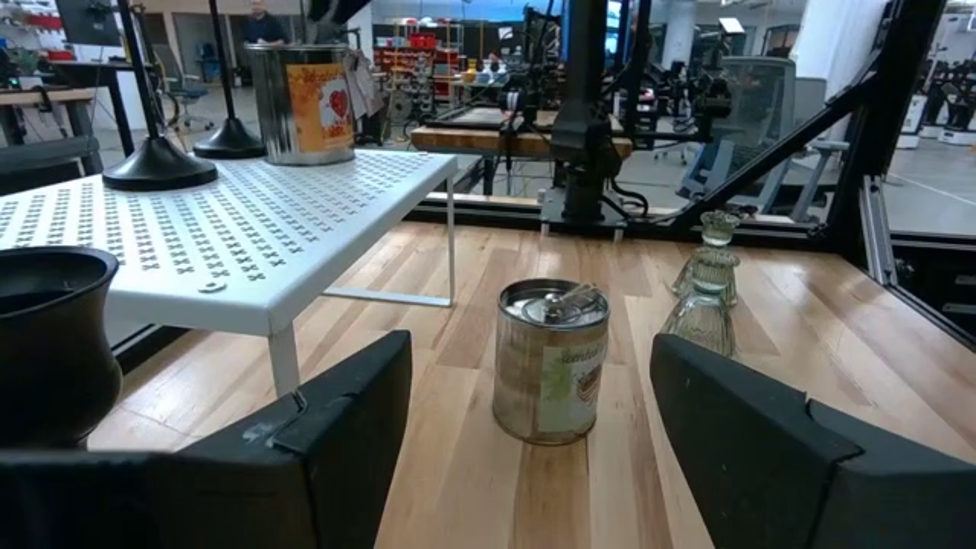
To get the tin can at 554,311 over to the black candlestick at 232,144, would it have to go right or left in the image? left
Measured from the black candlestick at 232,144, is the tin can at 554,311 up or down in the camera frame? down
